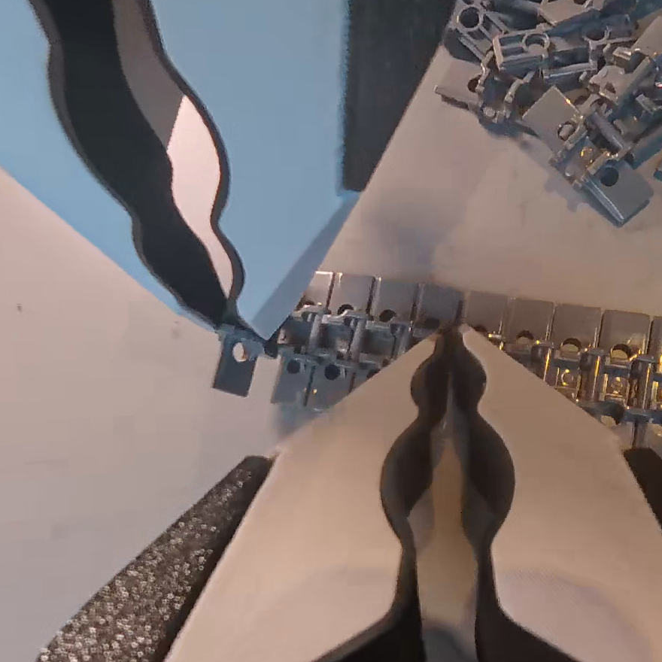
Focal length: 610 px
Between the point at [636, 634] and the point at [36, 570], the lens is nearest to the point at [636, 634].
Between the point at [617, 577] and the point at [399, 170], the lens is nearest to the point at [617, 577].
The distance from the camera to the point at [315, 338] is 16.9 centimeters.
In this image, the depth of the point at [289, 393] is roughly 17.1 centimeters.
A string stretched from the point at [215, 478] to the point at [399, 170] would measure 10.0 centimeters.
As the crow flies, the point at [636, 634] to the point at [289, 393] is 12.1 centimeters.
From the lens, the point at [215, 478] is about 17.1 centimeters away.
